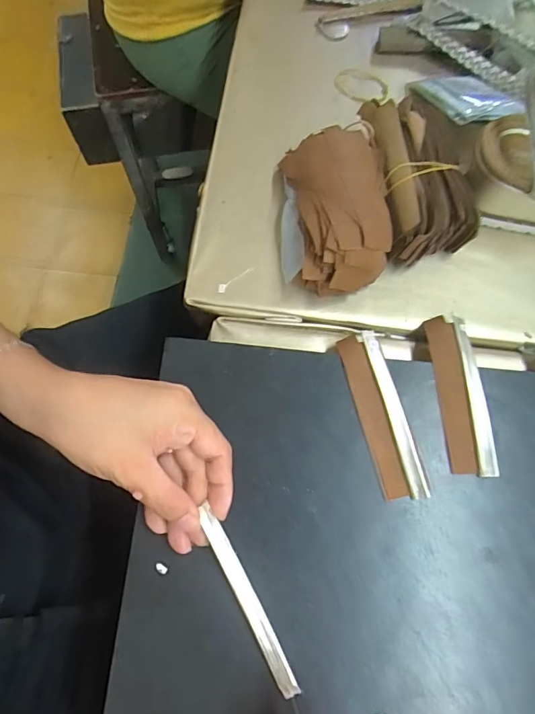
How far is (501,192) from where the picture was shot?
0.349m

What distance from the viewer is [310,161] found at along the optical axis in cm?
34.8

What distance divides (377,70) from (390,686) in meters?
0.514

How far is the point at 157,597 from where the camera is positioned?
0.904 feet

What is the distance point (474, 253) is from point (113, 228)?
42.71 inches

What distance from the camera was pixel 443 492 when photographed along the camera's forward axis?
0.298 metres

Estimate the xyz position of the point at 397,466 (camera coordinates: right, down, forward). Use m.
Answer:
(0.088, 0.075, 0.300)

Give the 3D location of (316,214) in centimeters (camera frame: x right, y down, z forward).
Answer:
(3.6, -10.4, 32.0)

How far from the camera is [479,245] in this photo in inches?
14.75

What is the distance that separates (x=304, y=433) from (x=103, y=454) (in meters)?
0.135

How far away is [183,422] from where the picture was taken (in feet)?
0.816

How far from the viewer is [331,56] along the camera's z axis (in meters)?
0.439

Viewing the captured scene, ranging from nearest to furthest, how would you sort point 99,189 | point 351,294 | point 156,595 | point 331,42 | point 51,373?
1. point 51,373
2. point 156,595
3. point 351,294
4. point 331,42
5. point 99,189

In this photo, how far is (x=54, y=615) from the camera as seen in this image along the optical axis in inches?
14.46

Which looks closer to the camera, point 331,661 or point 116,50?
point 331,661

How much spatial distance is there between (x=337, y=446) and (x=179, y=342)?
0.449 feet

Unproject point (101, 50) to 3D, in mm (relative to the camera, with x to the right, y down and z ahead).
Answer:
(-287, -528, 760)

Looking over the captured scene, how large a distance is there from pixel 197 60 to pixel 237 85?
0.263 metres

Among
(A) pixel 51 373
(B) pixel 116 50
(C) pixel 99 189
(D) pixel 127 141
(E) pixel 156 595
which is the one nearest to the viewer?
(A) pixel 51 373

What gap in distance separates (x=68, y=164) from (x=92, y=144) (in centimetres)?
51.6

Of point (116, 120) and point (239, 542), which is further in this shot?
point (116, 120)

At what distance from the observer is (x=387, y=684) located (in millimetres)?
262
